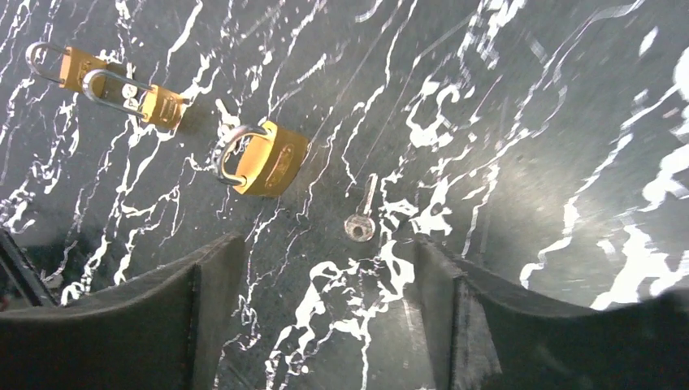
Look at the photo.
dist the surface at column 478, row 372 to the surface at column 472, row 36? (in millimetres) About 192 mm apart.
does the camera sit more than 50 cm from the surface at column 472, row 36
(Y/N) N
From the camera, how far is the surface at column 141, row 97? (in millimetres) About 313 mm.
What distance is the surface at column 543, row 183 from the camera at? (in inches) Looks like 7.4 in.
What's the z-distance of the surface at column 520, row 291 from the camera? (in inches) I'd estimate 3.3 in.
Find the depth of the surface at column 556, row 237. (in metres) I'd say 0.184 m.
